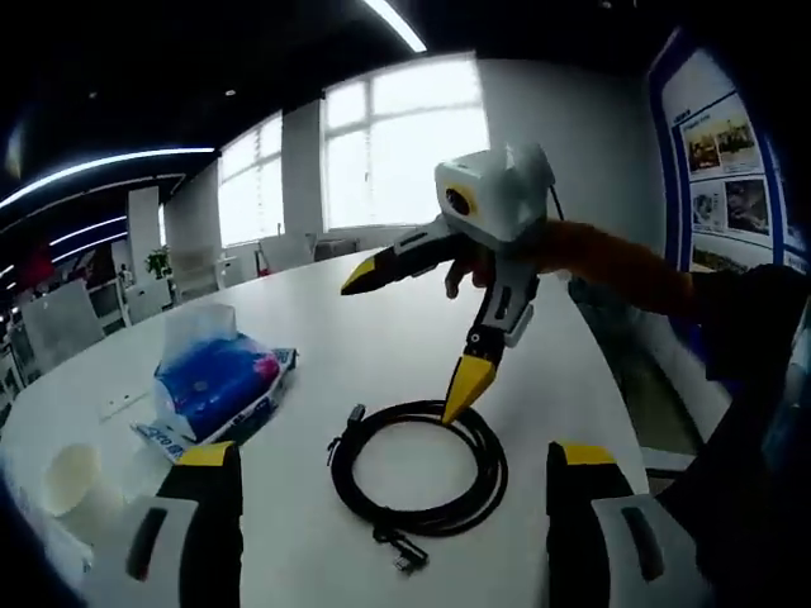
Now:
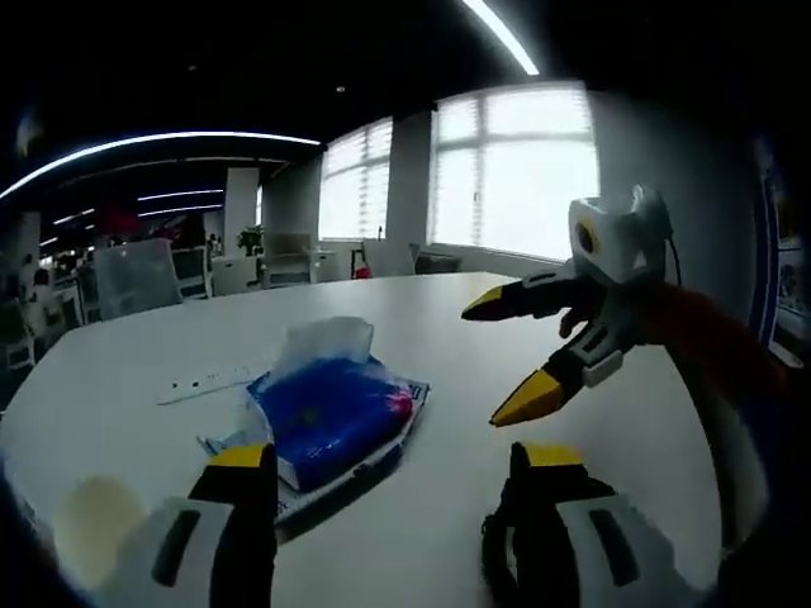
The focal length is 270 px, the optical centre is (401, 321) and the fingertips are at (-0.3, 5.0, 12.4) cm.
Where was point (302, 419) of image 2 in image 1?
[193, 388]
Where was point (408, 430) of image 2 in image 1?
[277, 386]
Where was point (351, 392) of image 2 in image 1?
[227, 362]
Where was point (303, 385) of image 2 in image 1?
[192, 364]
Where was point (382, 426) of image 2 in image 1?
[252, 384]
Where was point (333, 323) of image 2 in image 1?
[203, 311]
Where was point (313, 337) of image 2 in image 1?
[189, 324]
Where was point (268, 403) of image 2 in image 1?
[168, 380]
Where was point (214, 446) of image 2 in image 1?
[145, 430]
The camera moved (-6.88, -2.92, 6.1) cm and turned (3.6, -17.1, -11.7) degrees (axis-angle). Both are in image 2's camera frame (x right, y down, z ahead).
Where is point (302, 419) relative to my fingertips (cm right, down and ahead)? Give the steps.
In image 1: (193, 388)
Lens distortion: too large to triangulate
Estimated depth: about 17.5 cm
Right of the camera: about -7.1 cm
Down from the camera: about 7.0 cm
From the fingertips = (right, down, depth) - fingertips = (-7.1, 7.0, 17.5) - (-0.3, 5.0, 12.4) = (-6.8, 2.0, 5.1) cm
Is that point where the fingertips would close? no
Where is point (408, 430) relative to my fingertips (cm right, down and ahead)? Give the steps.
In image 1: (277, 386)
Lens distortion: too large to triangulate
Estimated depth: about 22.3 cm
Right of the camera: about 0.6 cm
Down from the camera: about 9.5 cm
From the fingertips = (right, down, depth) - fingertips = (0.6, 9.5, 22.3) - (-0.3, 5.0, 12.4) = (0.9, 4.5, 9.9) cm
Is that point where the fingertips would close? no
